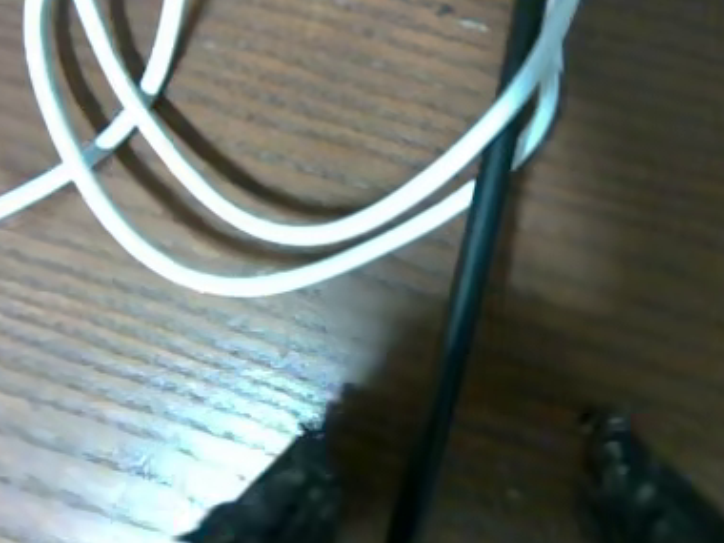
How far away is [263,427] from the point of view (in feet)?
0.345

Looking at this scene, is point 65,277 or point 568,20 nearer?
point 568,20

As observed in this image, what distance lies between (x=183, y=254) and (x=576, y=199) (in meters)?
0.066

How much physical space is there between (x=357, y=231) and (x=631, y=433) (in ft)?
0.176

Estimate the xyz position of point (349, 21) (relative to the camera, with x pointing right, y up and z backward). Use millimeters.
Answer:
(-2, 42, -105)

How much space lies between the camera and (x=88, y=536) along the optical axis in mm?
110

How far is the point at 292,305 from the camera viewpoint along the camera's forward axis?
0.344 feet

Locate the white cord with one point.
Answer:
(248, 282)

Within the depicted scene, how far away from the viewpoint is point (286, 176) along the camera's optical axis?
10.6cm

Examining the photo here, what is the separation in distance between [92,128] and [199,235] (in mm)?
27

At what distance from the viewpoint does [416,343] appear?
0.101 metres

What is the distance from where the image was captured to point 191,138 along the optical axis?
0.358 feet

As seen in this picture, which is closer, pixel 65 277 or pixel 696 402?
pixel 696 402

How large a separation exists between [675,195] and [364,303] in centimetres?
5.3

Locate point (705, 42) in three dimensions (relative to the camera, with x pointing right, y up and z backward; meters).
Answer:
(0.056, 0.037, -0.094)

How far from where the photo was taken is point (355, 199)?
0.103 m

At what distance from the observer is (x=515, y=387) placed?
0.320 ft
